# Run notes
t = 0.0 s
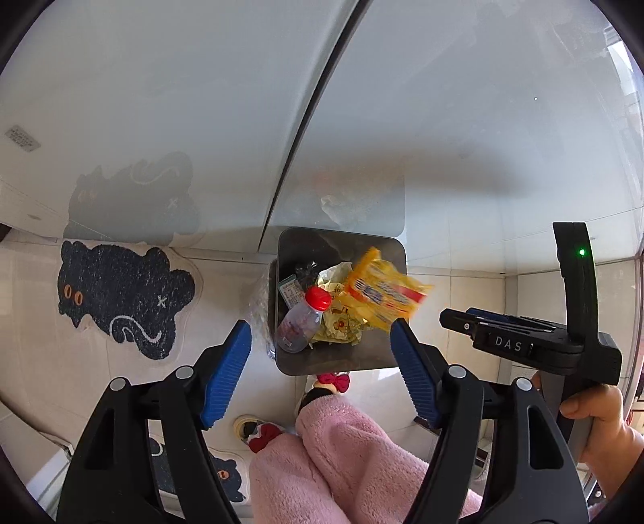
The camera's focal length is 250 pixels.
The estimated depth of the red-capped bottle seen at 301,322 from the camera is 378 mm.
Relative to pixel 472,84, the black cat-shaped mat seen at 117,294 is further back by 452 mm.
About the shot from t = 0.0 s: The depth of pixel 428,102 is 92 mm.
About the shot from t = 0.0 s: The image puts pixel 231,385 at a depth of 82 mm.
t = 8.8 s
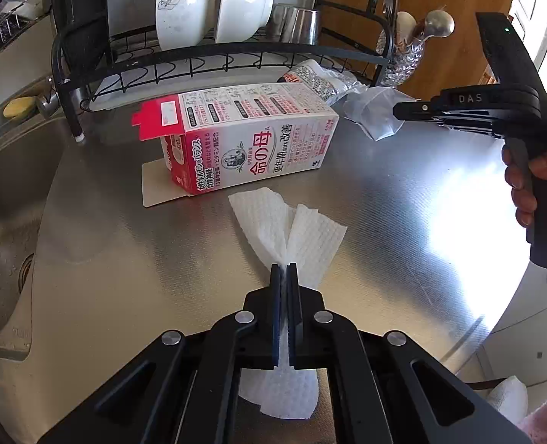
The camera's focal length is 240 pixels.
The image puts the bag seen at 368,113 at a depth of 199 mm.
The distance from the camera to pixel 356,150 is 225 mm.
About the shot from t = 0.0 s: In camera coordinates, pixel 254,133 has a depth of 128 mm.
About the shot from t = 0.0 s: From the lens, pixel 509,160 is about 122 mm away.
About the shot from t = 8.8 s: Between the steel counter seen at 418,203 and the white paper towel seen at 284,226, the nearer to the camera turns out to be the white paper towel.
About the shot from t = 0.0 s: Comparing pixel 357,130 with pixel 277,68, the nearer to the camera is pixel 277,68.
